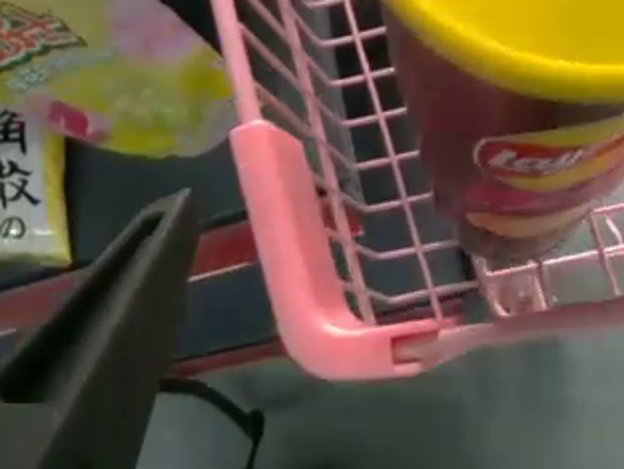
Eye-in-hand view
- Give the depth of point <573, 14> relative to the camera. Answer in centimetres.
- Close to 7.0 cm.
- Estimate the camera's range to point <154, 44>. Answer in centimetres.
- Somewhere near 34.3 cm.
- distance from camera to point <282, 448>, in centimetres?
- Maybe 96.8 cm.
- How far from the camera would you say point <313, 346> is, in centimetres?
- Around 17.3 cm.
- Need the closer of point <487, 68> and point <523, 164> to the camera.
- Point <487, 68> sits closer.
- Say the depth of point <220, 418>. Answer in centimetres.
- The depth is 100.2 cm.
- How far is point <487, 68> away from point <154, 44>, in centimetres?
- They're about 29.8 cm apart.
